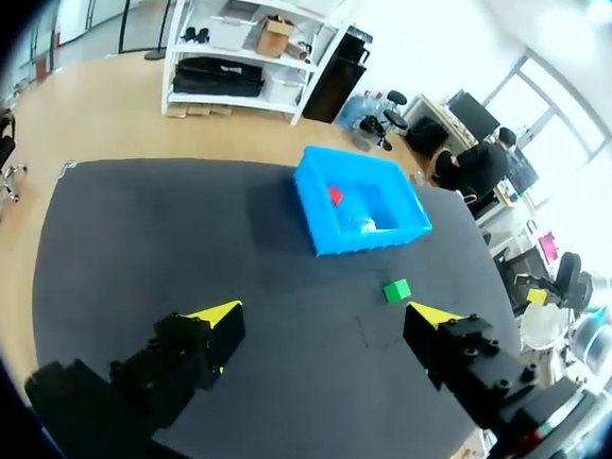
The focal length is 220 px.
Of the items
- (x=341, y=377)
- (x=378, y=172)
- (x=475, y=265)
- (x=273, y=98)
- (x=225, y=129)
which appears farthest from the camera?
(x=273, y=98)

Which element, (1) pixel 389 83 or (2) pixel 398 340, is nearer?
(2) pixel 398 340

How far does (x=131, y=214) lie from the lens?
0.235 m

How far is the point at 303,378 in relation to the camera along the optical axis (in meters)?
0.226

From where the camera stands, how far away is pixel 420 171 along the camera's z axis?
229.7 centimetres

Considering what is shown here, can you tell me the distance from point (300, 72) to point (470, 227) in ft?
5.823

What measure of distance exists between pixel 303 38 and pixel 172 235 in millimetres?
1988

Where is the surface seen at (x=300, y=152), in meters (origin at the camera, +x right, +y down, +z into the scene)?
(-0.050, -0.580, 1.619)

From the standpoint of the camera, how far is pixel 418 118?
2396 millimetres

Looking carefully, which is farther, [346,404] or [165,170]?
[165,170]

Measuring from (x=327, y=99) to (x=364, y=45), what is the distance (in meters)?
0.660

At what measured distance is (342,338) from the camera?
276mm

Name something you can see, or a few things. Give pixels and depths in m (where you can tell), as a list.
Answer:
- red cube (335,194)
- green cube (397,292): 0.320 m
- box (368,242)

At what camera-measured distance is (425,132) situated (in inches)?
92.06

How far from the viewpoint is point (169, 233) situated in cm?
25.2

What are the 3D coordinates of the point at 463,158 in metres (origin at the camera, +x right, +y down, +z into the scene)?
(1.289, -0.581, 1.439)

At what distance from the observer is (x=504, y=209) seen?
1.938 meters

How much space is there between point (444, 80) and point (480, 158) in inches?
58.17
